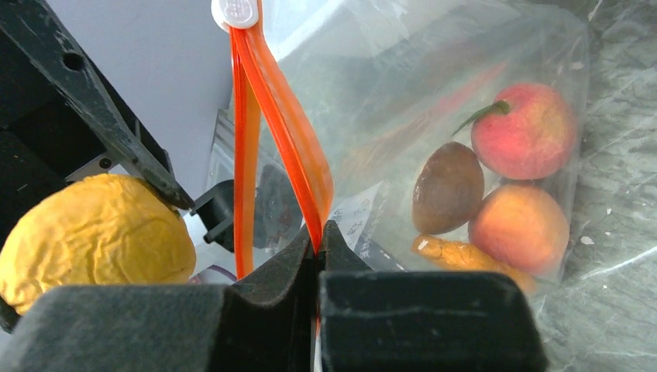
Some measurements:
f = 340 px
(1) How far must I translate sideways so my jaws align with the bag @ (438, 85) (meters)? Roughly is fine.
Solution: 0.11 m right
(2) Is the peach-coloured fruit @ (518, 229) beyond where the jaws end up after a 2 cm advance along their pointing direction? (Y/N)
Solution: Y
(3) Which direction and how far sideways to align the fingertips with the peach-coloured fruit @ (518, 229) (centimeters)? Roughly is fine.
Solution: 14 cm right
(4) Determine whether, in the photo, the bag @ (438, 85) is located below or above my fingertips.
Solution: above
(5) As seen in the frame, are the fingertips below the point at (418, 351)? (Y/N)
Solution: N
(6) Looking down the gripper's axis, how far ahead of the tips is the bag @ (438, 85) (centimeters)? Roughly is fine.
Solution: around 22 cm
